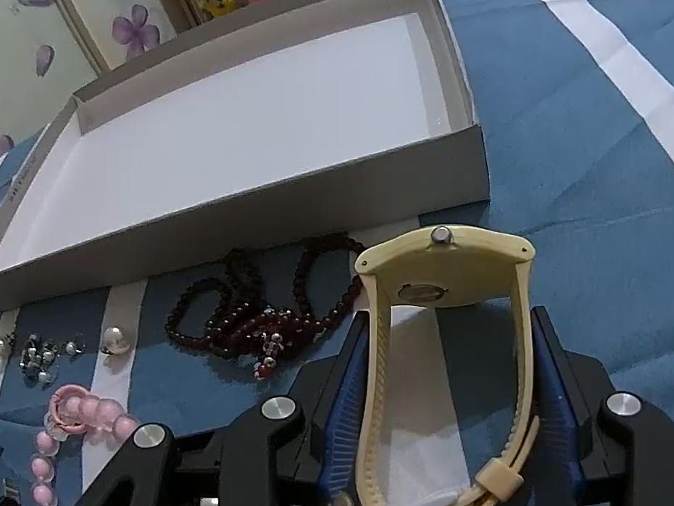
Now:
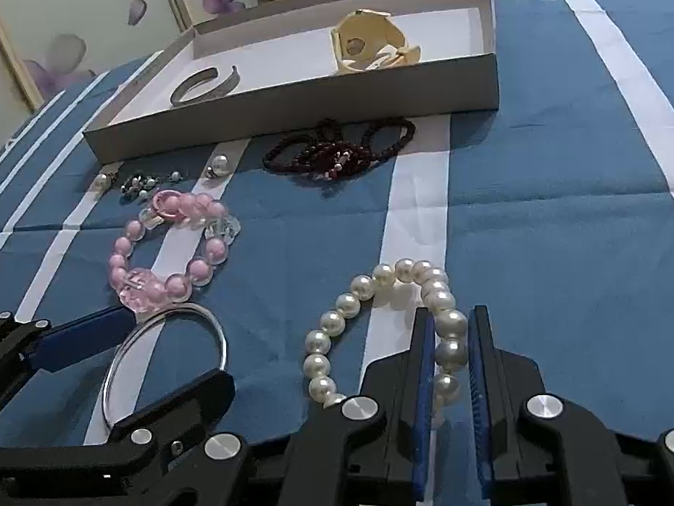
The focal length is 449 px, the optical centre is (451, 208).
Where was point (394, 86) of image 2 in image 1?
[326, 197]
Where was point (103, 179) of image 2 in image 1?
[2, 343]
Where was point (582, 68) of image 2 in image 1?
[590, 99]
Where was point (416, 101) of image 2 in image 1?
[364, 210]
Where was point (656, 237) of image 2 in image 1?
out of view
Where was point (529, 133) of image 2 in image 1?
[550, 241]
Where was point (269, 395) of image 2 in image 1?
out of view
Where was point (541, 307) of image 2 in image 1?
out of view
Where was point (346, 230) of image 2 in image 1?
hidden
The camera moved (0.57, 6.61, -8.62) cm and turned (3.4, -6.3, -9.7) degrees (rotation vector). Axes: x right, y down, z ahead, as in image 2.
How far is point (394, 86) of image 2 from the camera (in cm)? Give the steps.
In image 1: (326, 197)
Lens distortion: small
Corrected for the turn = (326, 197) rotated by (-3.4, 6.3, 9.7) degrees = (379, 207)
Parallax in y = 207 - 86 = 121 px
Pixels from centre = 207 - 208 = -1 px
Depth = (focal length × move down - pixels from centre × move ahead) / parallax = (449 × 6.61 - (-1) × (-8.62)) / 121 = (2967.89 - 8.62) / 121 = 2959.27 / 121 = 24.5 cm
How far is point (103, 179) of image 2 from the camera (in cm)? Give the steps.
In image 1: (2, 343)
Lens distortion: too large to triangulate
Depth by eye ≈ 25.6 cm
